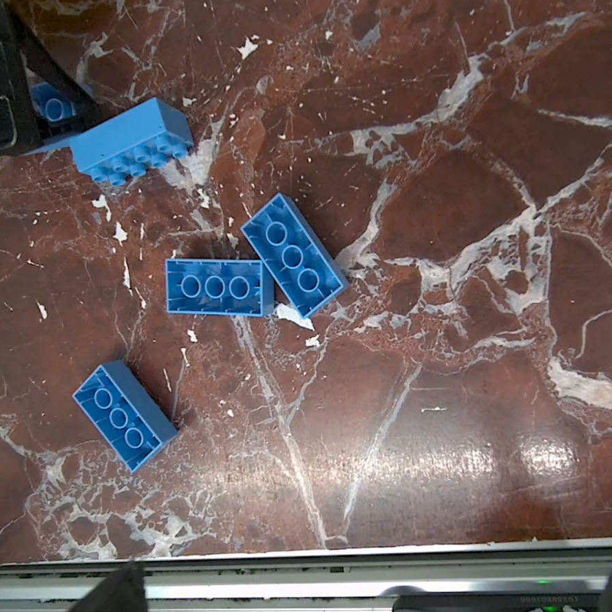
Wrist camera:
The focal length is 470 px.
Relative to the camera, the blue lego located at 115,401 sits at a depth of 0.310 m.
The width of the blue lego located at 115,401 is 0.041 m.
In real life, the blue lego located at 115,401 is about 0.066 m long.
